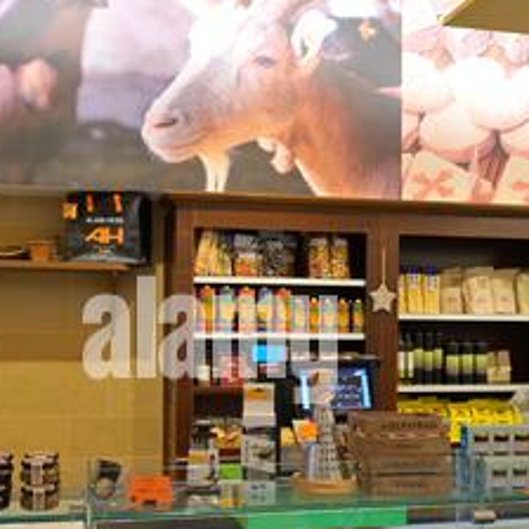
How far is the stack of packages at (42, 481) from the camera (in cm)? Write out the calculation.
Edge pixels: (40, 451), (40, 510)
Physical span ≈ 13.5 cm
Apparent span = 510 - 451 = 59 px
Focal length ≈ 810 px
Distance = focal length × physical span / apparent span = 810 × 13.5 / 59 = 185.3 cm
